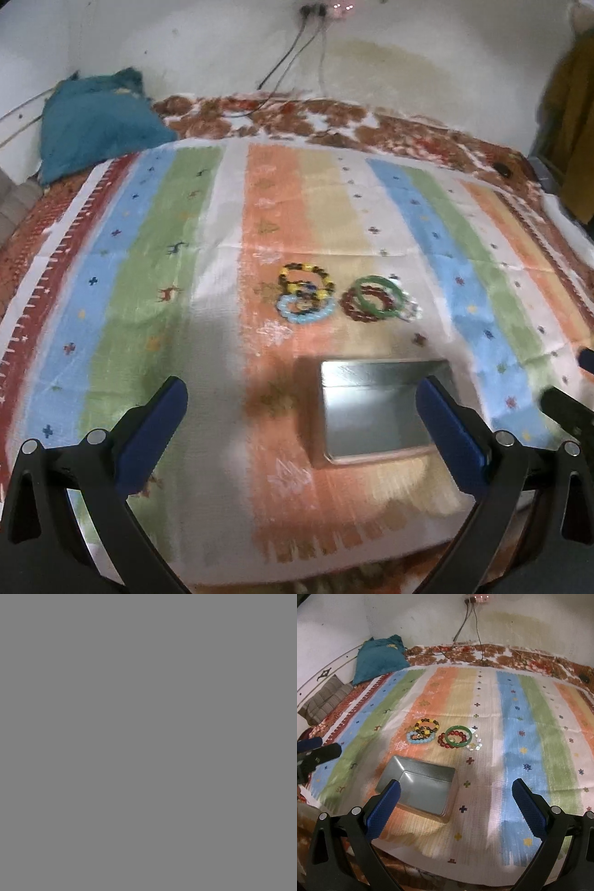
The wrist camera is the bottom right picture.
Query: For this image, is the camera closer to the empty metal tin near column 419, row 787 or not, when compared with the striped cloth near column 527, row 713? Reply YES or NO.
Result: YES.
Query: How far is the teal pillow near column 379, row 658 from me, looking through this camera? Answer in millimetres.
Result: 721 mm.
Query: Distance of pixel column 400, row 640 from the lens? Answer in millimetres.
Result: 925 mm.
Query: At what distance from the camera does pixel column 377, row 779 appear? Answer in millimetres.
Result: 313 mm.
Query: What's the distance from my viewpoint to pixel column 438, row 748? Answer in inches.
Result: 14.2 in.
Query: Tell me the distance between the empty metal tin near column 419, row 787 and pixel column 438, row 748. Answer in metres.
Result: 0.113 m.
